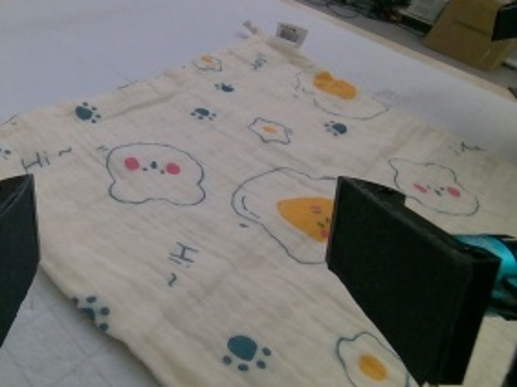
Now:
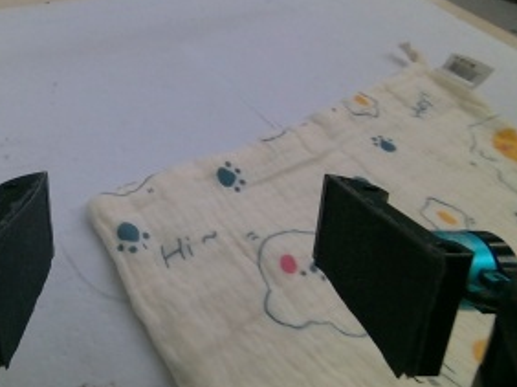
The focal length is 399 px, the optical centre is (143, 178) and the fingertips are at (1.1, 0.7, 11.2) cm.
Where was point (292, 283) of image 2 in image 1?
[134, 176]
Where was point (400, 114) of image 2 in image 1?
[240, 68]
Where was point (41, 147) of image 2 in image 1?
out of view
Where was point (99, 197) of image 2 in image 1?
out of view
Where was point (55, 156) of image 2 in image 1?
out of view
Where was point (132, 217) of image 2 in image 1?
out of view
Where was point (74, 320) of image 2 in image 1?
out of view
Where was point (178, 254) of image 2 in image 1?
[37, 164]
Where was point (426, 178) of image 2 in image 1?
[256, 107]
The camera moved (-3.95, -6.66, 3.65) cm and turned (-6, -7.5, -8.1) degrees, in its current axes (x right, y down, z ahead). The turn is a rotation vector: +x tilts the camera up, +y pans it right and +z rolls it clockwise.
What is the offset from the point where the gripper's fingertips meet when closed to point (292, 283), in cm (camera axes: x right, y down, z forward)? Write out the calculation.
Same point in image 1: (134, 176)
Lens distortion: small
Without the rotation = (134, 176) rotated by (6, 7.5, 8.1) degrees = (190, 136)
Disparity in y = 136 − 283 = -147 px
Pixels from centre = 136 − 178 = -42 px
Depth = (focal length × move down − pixels from centre × move ahead) / disparity = (399 × (-6.66) − (-42) × 3.65) / (-147) = (-2657.34 − (-153.3)) / (-147) = -2504.04 / (-147) = 17.0 cm
Right of the camera = (x − centre x) × depth / focal length = (292 − 143) × 17.0 / 399 = 6.3 cm
Down from the camera = (y − centre y) × depth / focal length = (283 − 178) × 17.0 / 399 = 4.5 cm
Offset = (right, down, depth) − fingertips = (6.3, 4.5, 17.0) − (1.1, 0.7, 11.2) = (5.2, 3.8, 5.8) cm
Between the fingers? no
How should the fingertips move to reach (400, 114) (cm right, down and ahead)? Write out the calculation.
Same point in image 1: (240, 68)
Lens distortion: small
Without the rotation = (240, 68) rotated by (6, 7.5, 8.1) degrees = (321, 36)
Disparity in x = 321 − 400 = -79 px
Pixels from centre = 321 − 143 = 178 px
Depth = (focal length × move right − pixels from centre × move ahead) / disparity = (399 × (-3.95) − 178 × 3.65) / (-79) = (-1576.05 − 649.7) / (-79) = -2225.75 / (-79) = 28.2 cm
Right of the camera ≈ 18.4 cm
Down from the camera ≈ -4.5 cm
Offset = (right, down, depth) − fingertips = (18.4, -4.5, 28.2) − (1.1, 0.7, 11.2) = (17.3, -5.2, 17.0) cm
Between the fingers? no
